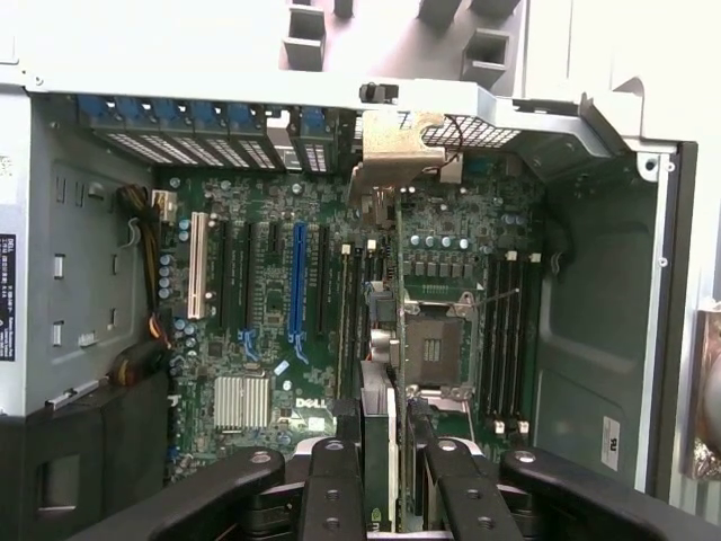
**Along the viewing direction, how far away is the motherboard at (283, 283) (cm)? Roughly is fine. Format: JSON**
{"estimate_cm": 37}

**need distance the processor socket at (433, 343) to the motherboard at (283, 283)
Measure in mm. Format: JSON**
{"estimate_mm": 135}

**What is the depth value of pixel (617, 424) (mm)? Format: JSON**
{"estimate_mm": 269}

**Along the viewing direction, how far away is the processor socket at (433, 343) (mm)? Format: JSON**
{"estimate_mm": 374}

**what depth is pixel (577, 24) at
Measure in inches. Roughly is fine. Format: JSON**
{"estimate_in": 16}

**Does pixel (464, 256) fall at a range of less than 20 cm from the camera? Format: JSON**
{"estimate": false}

